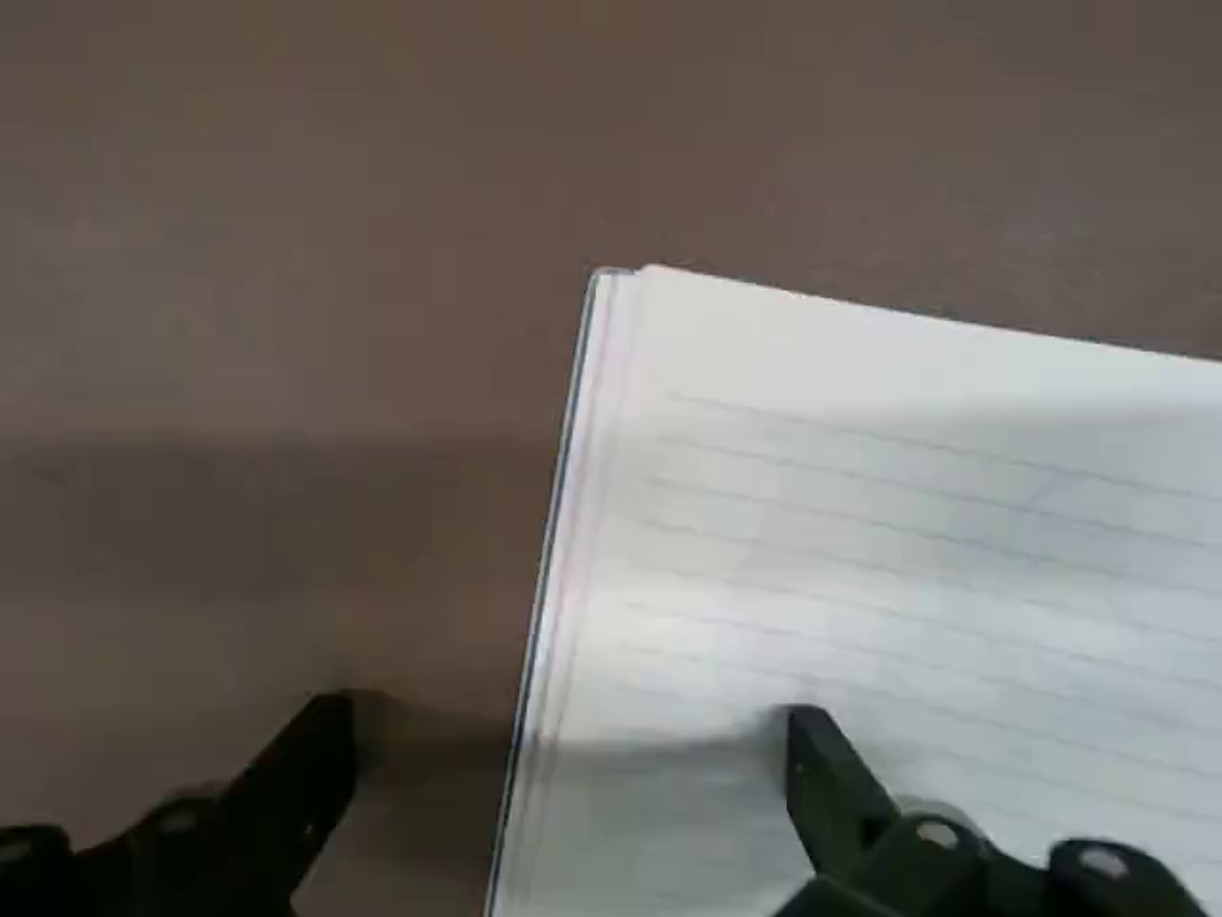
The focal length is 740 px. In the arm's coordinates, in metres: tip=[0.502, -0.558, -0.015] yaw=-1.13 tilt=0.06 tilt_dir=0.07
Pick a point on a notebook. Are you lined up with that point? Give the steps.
Notebook: at (936, 530)
Where the gripper would land: (575, 709)
Offset right in the picture: about 0.068 m
Offset up in the picture: about 0.041 m
Picture right, in the arm's axes = (cos(yaw), sin(yaw)) = (cos(-1.13), sin(-1.13)) = (0.427, -0.904)
Picture up, in the arm's axes = (-sin(yaw), cos(yaw)) = (0.904, 0.427)
Move = offset right * picture right + offset up * picture up = 0.068 * (0.427, -0.904) + 0.041 * (0.904, 0.427) = (0.066, -0.044) m
Goal = tip + move = (0.502, -0.558) + (0.066, -0.044) = (0.568, -0.602) m
Length of the move = sqrt(0.066^2 + (-0.044)^2) = 0.079 m
Lined up (within 0.02 m)? 0.079 >= 0.02, so no
